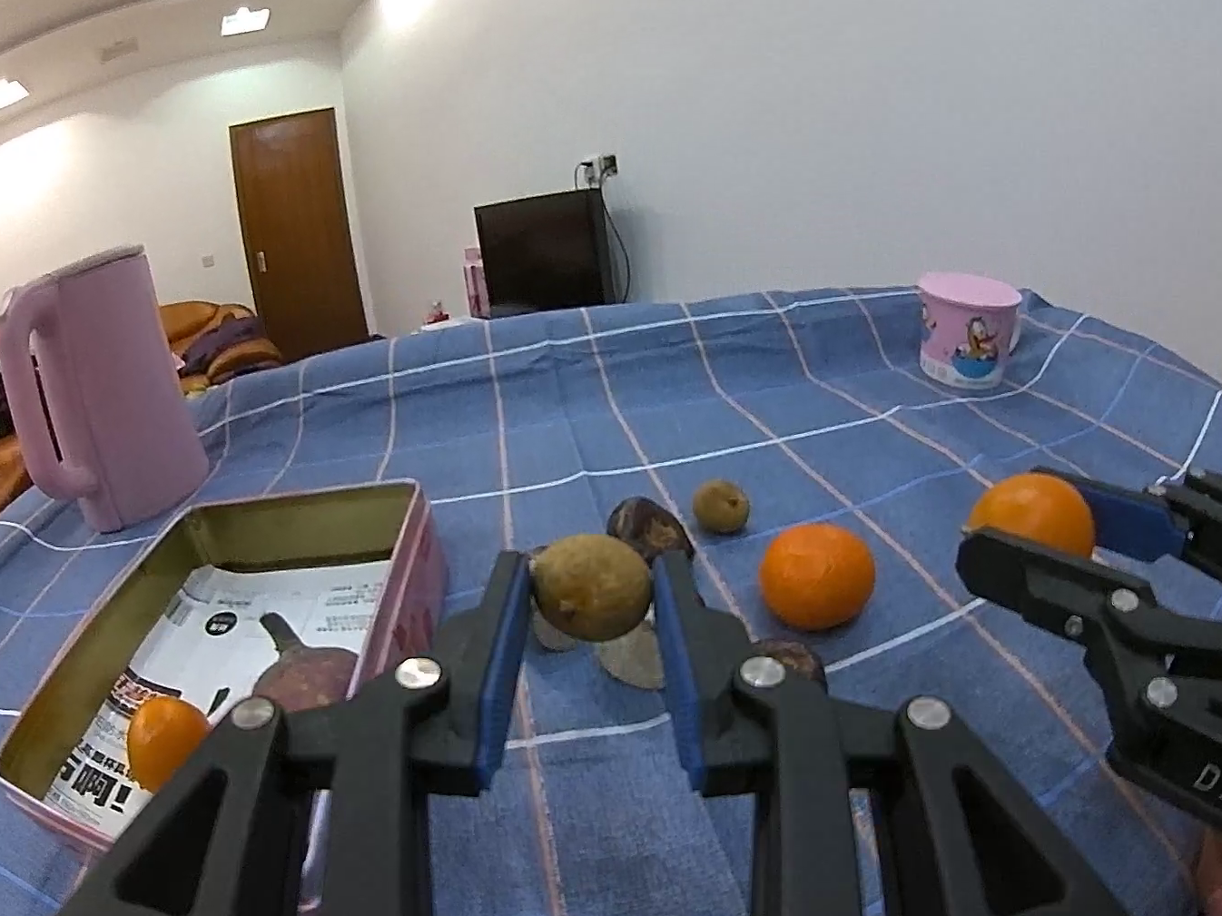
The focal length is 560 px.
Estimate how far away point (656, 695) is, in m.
0.18
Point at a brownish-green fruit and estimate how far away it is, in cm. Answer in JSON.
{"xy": [593, 584], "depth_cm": 11.6}
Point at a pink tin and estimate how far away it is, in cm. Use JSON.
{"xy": [970, 313], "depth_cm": 37.5}
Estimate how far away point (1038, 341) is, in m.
0.40
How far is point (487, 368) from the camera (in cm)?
46.3
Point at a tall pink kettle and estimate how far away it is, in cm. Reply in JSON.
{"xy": [133, 457], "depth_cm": 32.9}
